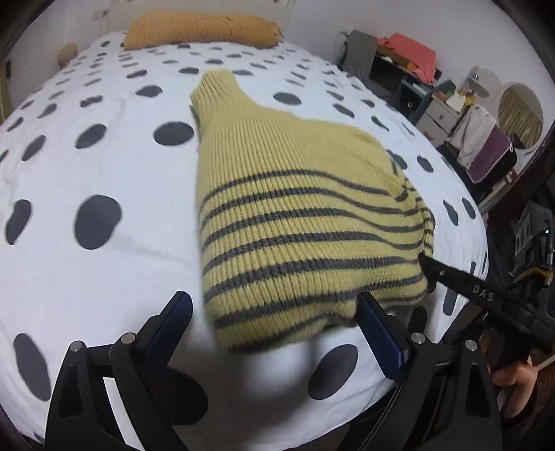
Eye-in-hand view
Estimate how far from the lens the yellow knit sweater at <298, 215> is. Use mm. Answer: 121 millimetres
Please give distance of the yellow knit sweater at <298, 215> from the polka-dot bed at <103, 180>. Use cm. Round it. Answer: 19 centimetres
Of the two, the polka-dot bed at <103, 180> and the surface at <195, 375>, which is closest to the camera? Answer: The surface at <195, 375>
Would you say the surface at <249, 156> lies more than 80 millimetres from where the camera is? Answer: Yes
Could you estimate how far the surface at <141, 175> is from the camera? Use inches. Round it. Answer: 7 inches
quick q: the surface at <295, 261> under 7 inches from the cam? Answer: Yes
